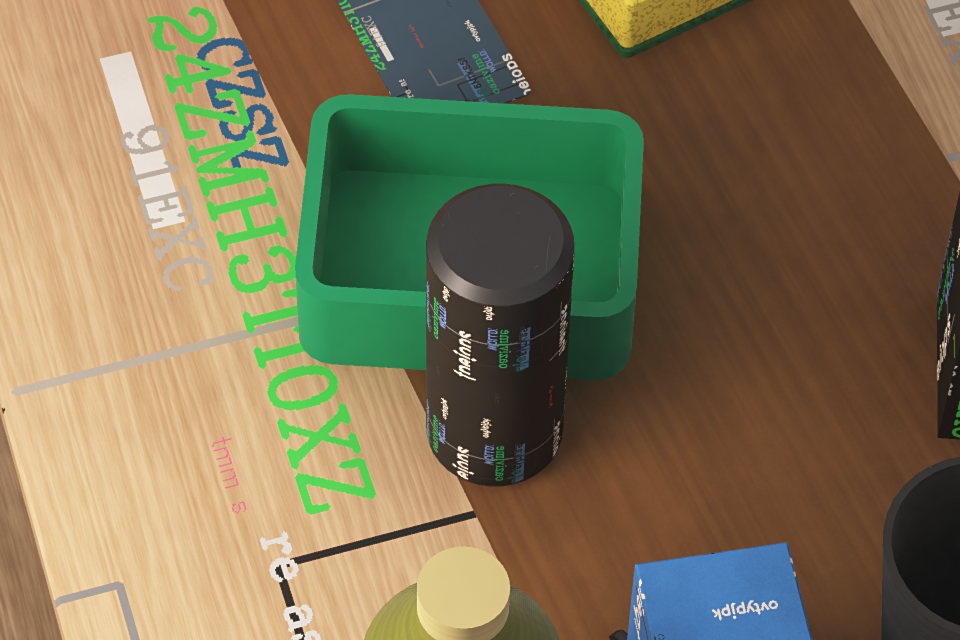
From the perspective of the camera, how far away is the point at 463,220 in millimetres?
1231

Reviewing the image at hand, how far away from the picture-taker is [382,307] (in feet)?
4.328

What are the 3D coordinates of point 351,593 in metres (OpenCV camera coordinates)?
(-0.049, 0.103, 1.300)

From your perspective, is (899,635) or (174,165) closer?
(899,635)

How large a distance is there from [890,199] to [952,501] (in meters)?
0.209

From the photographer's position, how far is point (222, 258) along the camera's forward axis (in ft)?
4.538

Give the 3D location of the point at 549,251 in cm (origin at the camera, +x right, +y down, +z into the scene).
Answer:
(2.5, -2.4, 122.4)

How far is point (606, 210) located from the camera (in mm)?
1394

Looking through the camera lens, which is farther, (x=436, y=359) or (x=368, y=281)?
(x=368, y=281)

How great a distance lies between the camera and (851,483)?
4.360ft

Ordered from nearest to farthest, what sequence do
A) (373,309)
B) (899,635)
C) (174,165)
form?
(899,635)
(373,309)
(174,165)

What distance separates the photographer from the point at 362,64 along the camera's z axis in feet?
4.714

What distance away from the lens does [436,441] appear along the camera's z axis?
4.322ft

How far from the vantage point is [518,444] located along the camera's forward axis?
129.8cm

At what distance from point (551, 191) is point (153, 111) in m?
0.169

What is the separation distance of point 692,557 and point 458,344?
0.115 metres

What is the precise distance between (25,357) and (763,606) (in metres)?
0.326
